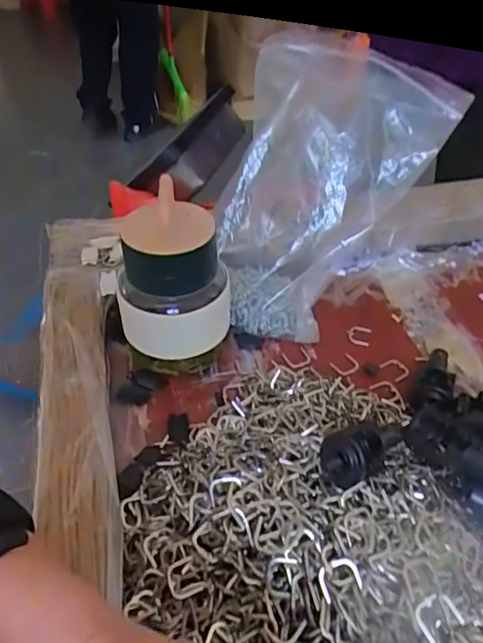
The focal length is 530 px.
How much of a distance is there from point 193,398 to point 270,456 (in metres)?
0.097

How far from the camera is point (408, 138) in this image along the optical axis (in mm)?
403

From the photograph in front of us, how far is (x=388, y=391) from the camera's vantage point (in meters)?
0.386

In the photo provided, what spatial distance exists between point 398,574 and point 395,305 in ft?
0.848

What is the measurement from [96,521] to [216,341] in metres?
0.140

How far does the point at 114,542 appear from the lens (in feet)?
0.944

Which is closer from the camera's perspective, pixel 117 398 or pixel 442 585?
pixel 442 585

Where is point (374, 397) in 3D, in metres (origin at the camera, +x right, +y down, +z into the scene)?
(0.094, 0.054, 0.376)

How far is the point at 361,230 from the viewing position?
0.409 meters

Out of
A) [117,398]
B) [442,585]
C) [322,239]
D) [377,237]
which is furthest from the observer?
[377,237]

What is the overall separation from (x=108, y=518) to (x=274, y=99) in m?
0.327

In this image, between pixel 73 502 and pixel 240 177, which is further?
pixel 240 177

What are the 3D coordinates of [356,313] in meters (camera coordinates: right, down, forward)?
(0.097, -0.007, 0.451)

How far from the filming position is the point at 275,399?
34.9 cm

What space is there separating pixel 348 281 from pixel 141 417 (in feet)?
0.749

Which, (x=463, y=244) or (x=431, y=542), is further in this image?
(x=463, y=244)

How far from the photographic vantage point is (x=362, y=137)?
40.8 cm

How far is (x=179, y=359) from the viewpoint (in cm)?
37.0

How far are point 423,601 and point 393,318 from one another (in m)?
0.247

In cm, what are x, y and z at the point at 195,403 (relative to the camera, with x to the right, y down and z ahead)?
(-3.3, 5.8, 37.5)

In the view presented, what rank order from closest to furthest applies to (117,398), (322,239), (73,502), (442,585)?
(442,585)
(73,502)
(117,398)
(322,239)

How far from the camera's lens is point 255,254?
0.469 m

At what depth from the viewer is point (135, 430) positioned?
1.164 ft
